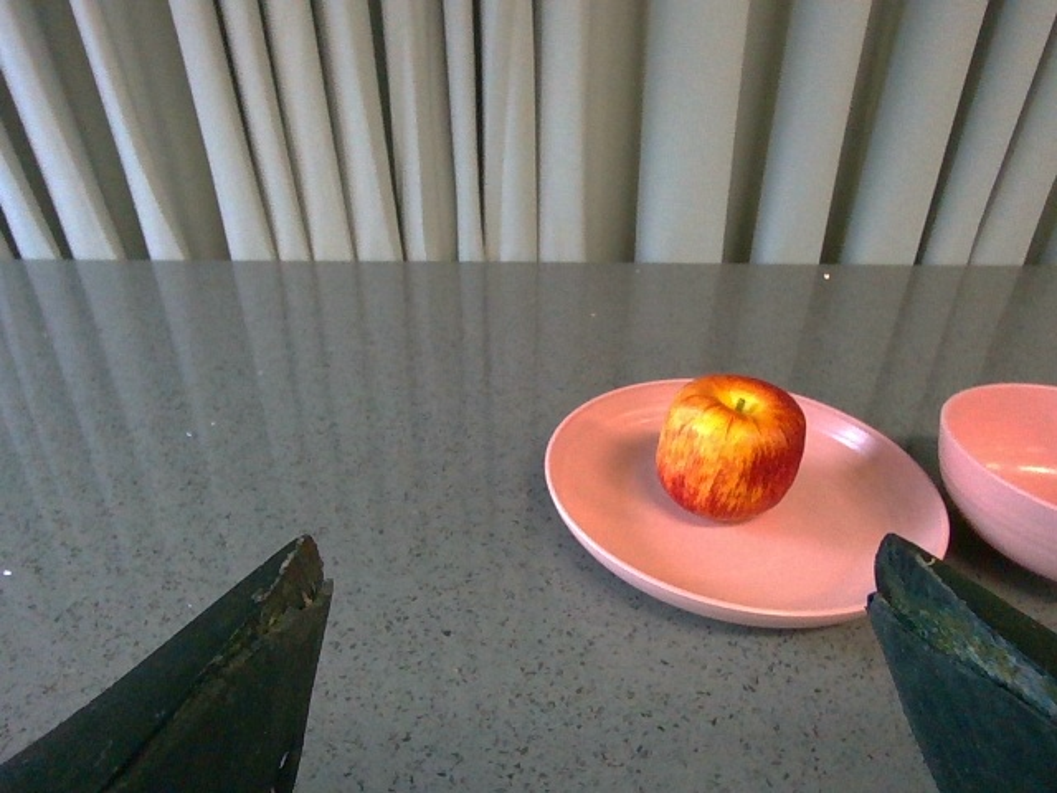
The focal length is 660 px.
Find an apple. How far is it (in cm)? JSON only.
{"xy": [732, 430], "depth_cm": 30.0}
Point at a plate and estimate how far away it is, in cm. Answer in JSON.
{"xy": [795, 565], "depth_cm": 30.8}
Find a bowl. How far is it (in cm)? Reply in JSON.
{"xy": [1000, 425], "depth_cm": 35.9}
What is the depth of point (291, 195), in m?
0.689
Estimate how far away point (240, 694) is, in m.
0.074
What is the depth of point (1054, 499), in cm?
34.9
